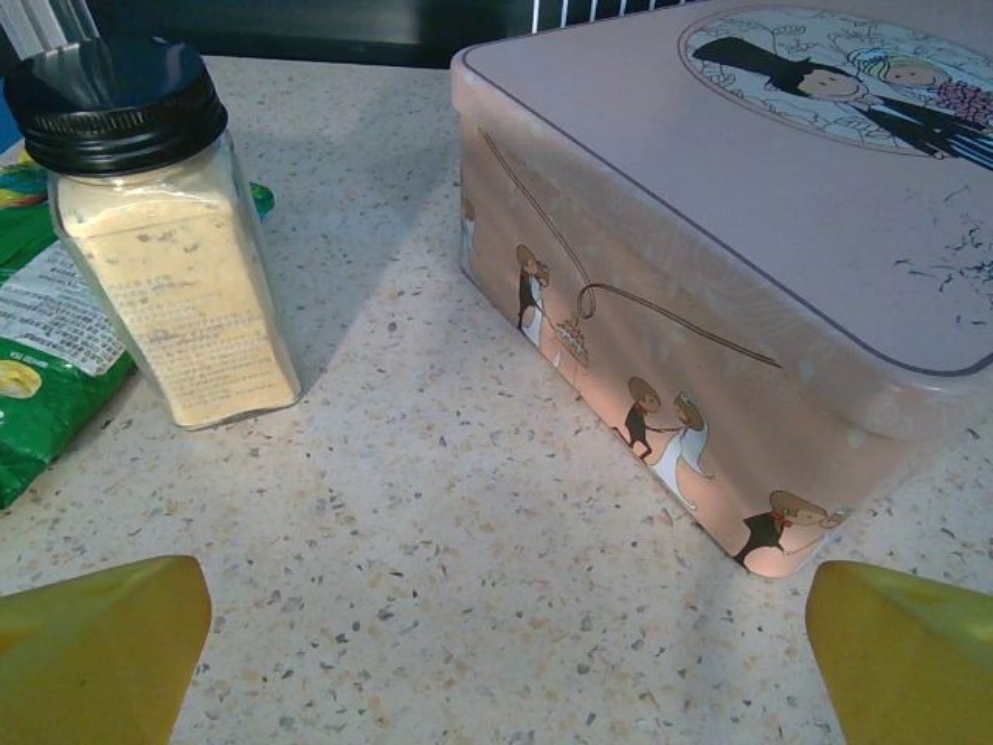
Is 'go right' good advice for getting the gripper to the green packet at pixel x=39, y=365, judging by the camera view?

No

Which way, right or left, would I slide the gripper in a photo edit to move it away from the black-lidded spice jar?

Right

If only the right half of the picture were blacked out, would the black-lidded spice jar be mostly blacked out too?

No

